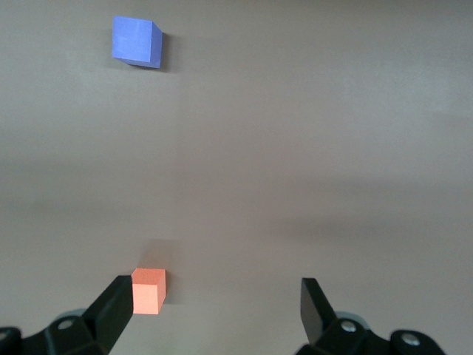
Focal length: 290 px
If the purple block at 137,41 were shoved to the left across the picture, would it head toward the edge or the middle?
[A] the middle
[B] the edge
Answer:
B
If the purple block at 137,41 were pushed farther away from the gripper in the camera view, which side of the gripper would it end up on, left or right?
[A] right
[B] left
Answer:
B
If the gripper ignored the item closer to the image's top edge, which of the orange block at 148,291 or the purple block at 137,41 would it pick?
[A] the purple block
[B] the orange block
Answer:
B
